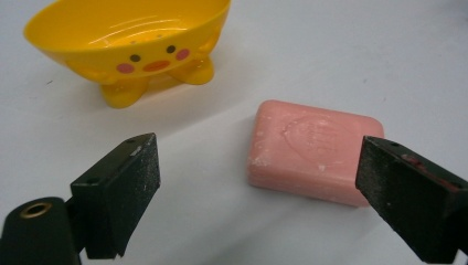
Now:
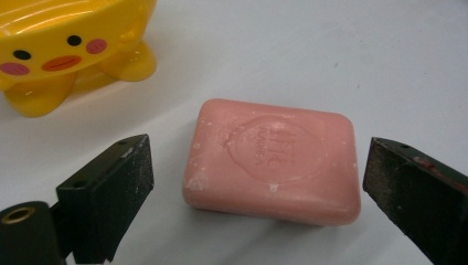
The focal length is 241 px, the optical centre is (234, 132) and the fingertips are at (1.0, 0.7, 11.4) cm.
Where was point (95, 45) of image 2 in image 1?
[182, 54]
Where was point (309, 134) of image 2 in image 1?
[348, 130]
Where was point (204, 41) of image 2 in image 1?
[253, 55]
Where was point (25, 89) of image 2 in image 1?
[119, 85]
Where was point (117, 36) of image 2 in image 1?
[197, 48]
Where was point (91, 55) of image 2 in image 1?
[176, 61]
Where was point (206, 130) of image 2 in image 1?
[267, 123]
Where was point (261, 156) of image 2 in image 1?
[311, 144]
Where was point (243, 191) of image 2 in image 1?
[297, 169]
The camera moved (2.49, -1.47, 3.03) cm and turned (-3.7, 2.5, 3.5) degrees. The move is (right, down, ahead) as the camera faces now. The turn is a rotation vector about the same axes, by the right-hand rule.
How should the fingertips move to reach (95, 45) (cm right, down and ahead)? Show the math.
Same point in image 1: (182, 54)
Lens distortion: small
Without the rotation = (182, 54) rotated by (3.7, -2.5, -3.5) degrees = (164, 39)
Shift in x = 164 - 95 = 69 px
Pixels from centre = 164 - 234 = -70 px
Depth = (focal length * move right - pixels from centre * move ahead) / shift = (241 * 2.49 - (-70) * 3.03) / 69 = (600.09 - (-212.1)) / 69 = 812.19 / 69 = 11.8 cm
Right of the camera = (x - centre x) * depth / focal length = (95 - 234) * 11.8 / 241 = -6.8 cm
Down from the camera = (y - centre y) * depth / focal length = (45 - 132) * 11.8 / 241 = -4.3 cm
From the fingertips = (right, down, depth) - fingertips = (-6.8, -4.3, 11.8) - (1.0, 0.7, 11.4) = (-7.8, -5.0, 0.4) cm
Would the fingertips close on that exact spot? no
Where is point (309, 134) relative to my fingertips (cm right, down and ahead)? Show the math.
Same point in image 1: (348, 130)
Lens distortion: small
Without the rotation = (348, 130) rotated by (3.7, -2.5, -3.5) degrees = (335, 108)
Shift in x = 335 - 309 = 26 px
Pixels from centre = 335 - 234 = 101 px
Depth = (focal length * move right - pixels from centre * move ahead) / shift = (241 * 2.49 - 101 * 3.03) / 26 = (600.09 - 306.03) / 26 = 294.06 / 26 = 11.3 cm
Right of the camera = (x - centre x) * depth / focal length = (309 - 234) * 11.3 / 241 = 3.5 cm
Down from the camera = (y - centre y) * depth / focal length = (134 - 132) * 11.3 / 241 = 0.1 cm
From the fingertips = (right, down, depth) - fingertips = (3.5, 0.1, 11.3) - (1.0, 0.7, 11.4) = (2.5, -0.6, -0.1) cm
Would the fingertips close on that exact spot? maybe
